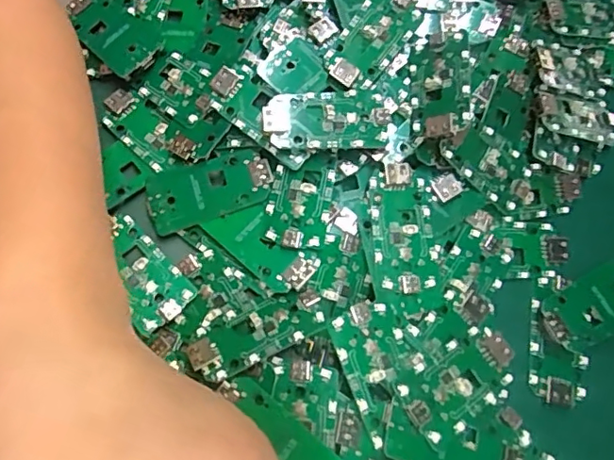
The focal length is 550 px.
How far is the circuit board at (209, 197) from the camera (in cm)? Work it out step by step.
Endpoints: (148, 212), (272, 168)
Physical span ≈ 6.7 cm
Apparent span = √((272 − 148)² + (212 − 168)²) = 132 px
Depth = focal length × physical span ÷ apparent span = 550 × 6.7 ÷ 132 = 27.9 cm
